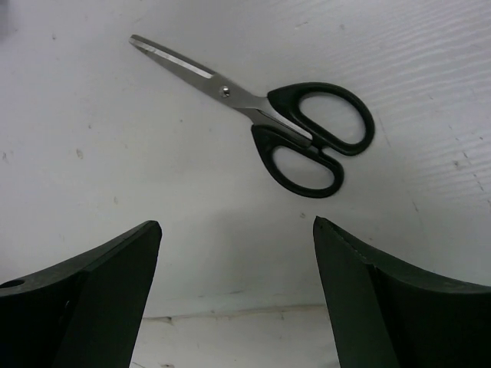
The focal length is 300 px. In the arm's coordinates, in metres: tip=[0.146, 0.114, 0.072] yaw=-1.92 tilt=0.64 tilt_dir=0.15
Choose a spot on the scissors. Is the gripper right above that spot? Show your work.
Scissors: pixel (280, 126)
Going straight down, the gripper lands at: (266, 191)
Error right in the image ≈ 0.010 m
Error up in the image ≈ 0.043 m
Image right, in the arm's axes = (cos(yaw), sin(yaw)) = (cos(-1.92), sin(-1.92)) = (-0.342, -0.940)
Image up, in the arm's axes = (-sin(yaw), cos(yaw)) = (0.940, -0.342)
Move = error right × image right + error up × image up = 0.010 × (-0.342, -0.940) + 0.043 × (0.940, -0.342) = (0.037, -0.024) m
Target = tip + move = (0.146, 0.114) + (0.037, -0.024) = (0.183, 0.090) m
Length of the move = √(0.037² + (-0.024)²) = 0.044 m
Lined up (within 0.02 m)? 0.044 ≥ 0.02, so no
